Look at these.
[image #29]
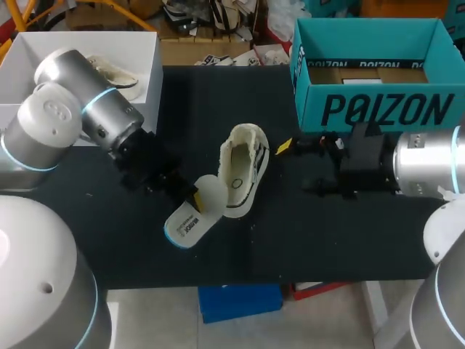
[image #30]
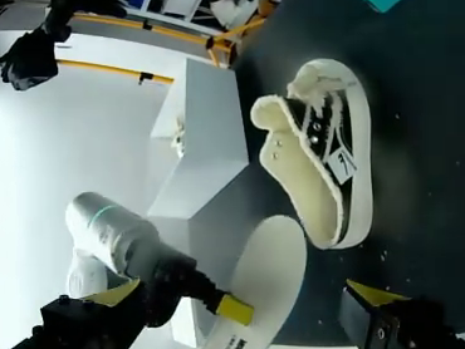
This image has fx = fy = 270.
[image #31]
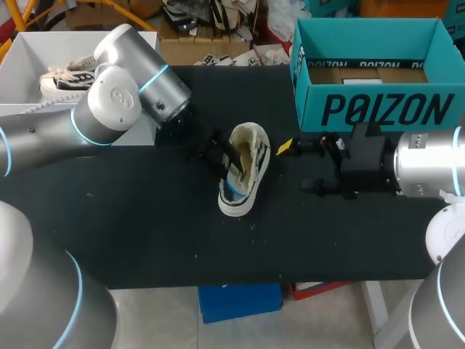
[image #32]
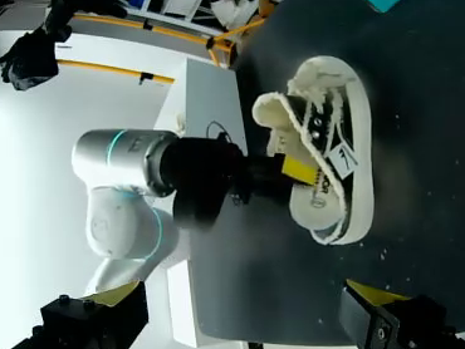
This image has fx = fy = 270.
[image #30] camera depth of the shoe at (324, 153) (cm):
26.8
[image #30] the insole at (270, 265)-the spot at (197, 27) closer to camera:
insole at (270, 265)
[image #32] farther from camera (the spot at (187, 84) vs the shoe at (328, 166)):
spot at (187, 84)
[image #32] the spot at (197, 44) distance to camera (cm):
230.5
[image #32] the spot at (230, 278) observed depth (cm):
56.4
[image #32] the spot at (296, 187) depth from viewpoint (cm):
29.1
